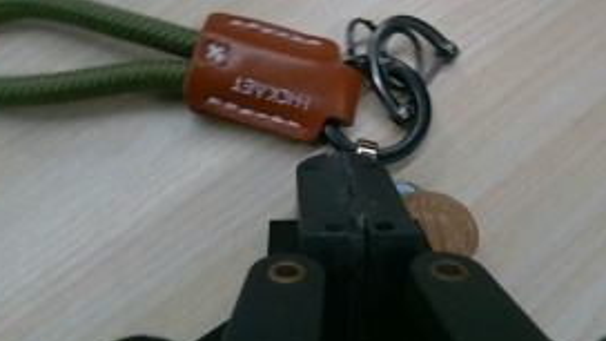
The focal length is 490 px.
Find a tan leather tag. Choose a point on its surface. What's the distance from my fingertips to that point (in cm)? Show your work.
Where the fingertips would meet: at (339, 190), depth: about 11.4 cm
Tan leather tag: at (270, 81), depth: about 11.3 cm
Forward = object depth - fingertip depth = 11.3 - 11.4 = -0.1 cm
Right of the fingertips: about -1.6 cm
Down from the fingertips: about -2.5 cm
Distance = sqrt(forward^2 + right^2 + down^2) = sqrt((-0.1)^2 + (-1.6)^2 + (-2.5)^2) = 3.0 cm
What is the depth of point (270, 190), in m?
0.117
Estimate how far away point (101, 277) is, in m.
0.111
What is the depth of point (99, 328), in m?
0.108
